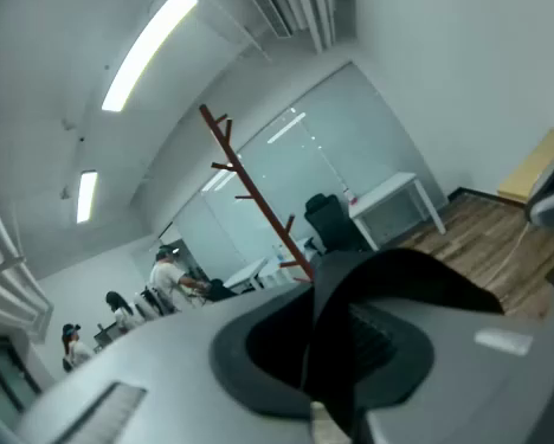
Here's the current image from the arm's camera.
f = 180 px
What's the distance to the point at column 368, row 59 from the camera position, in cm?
157.9cm
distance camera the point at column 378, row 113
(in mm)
1793mm
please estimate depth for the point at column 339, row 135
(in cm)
207.5cm
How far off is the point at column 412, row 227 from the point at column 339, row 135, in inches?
64.0in
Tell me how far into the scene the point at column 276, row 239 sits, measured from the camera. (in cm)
287.2cm
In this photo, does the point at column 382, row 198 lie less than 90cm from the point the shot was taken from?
no
